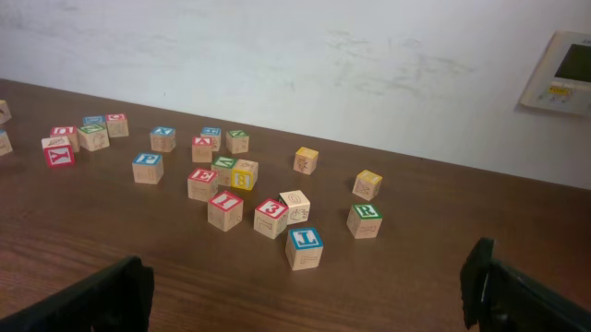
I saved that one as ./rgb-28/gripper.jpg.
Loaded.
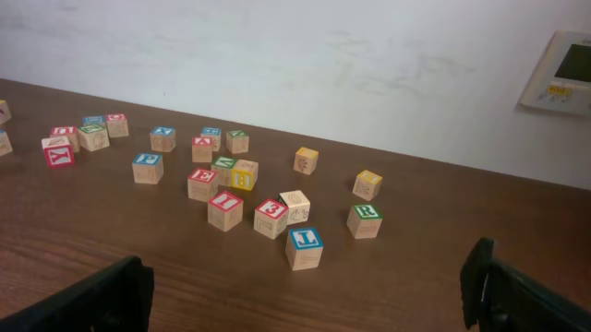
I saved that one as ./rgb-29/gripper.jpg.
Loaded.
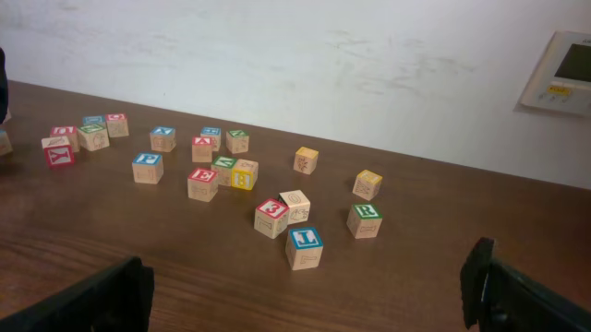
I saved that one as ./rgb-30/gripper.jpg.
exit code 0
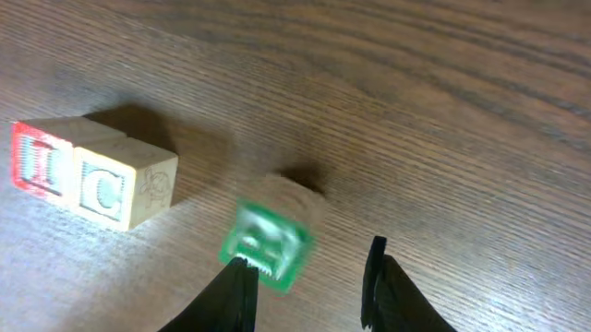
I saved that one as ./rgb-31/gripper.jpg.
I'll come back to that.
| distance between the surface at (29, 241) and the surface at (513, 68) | 26.5 cm |
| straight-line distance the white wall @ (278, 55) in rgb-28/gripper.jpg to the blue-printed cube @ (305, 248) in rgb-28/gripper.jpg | 39.4 cm |
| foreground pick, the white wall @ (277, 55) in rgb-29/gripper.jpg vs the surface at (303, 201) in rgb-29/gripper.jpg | the surface at (303, 201) in rgb-29/gripper.jpg |
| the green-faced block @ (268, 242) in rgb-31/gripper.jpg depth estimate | 10.4 cm |
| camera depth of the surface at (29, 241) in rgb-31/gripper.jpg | 18.1 cm |
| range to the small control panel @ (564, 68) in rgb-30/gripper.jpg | 48.5 cm |
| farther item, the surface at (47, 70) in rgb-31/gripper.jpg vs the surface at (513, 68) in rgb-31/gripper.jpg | the surface at (47, 70) in rgb-31/gripper.jpg |
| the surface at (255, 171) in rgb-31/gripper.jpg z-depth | 13.8 cm |
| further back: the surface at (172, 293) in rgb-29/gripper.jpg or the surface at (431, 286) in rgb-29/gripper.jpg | the surface at (431, 286) in rgb-29/gripper.jpg |
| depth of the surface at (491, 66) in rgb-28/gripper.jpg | 52.0 cm |
